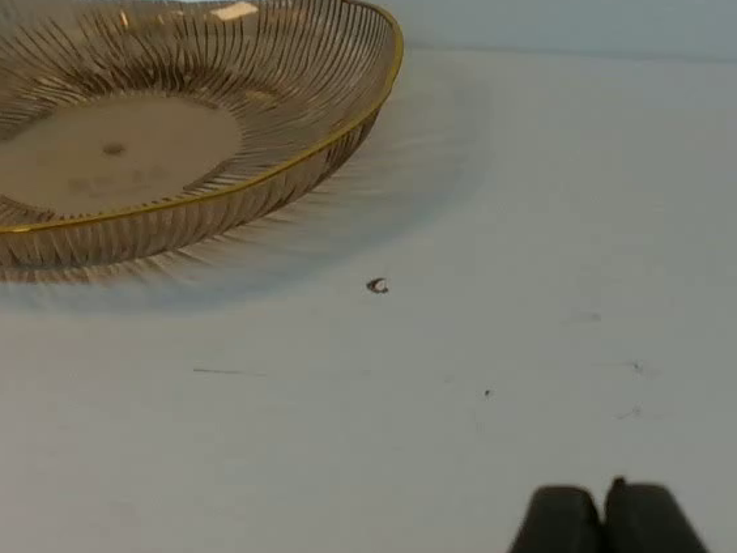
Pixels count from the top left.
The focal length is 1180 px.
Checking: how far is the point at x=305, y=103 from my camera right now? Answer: 52.6 centimeters
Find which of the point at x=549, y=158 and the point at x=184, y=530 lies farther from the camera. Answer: the point at x=549, y=158
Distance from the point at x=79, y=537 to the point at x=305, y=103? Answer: 24.4 centimeters
